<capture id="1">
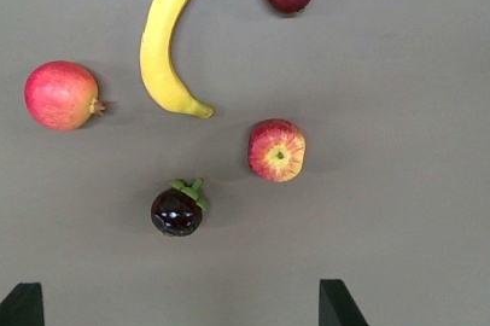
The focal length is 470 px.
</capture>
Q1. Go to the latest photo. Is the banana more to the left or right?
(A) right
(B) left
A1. B

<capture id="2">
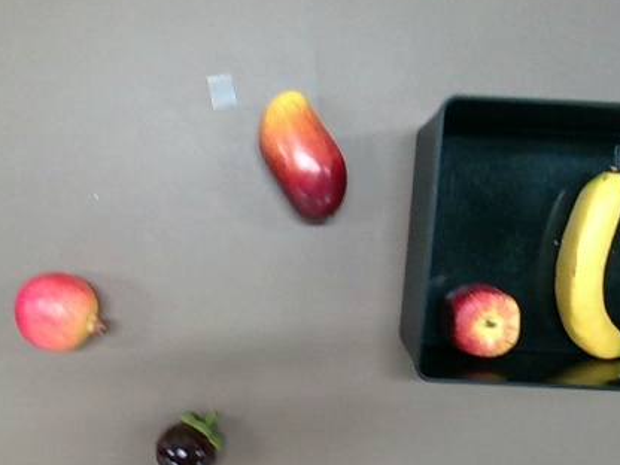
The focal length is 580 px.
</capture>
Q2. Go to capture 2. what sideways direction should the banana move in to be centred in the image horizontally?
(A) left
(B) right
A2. A

